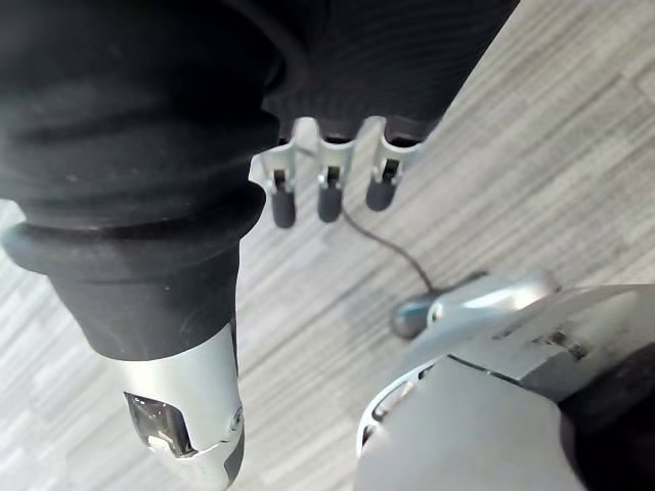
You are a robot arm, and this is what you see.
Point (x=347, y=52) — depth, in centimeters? 6.7 cm.
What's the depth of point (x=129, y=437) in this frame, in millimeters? 700 mm.
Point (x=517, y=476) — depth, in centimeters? 11.2 cm.
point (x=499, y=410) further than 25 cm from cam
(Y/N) N.
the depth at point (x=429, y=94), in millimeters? 94 mm.
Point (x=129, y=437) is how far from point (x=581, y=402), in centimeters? 85.9 cm.
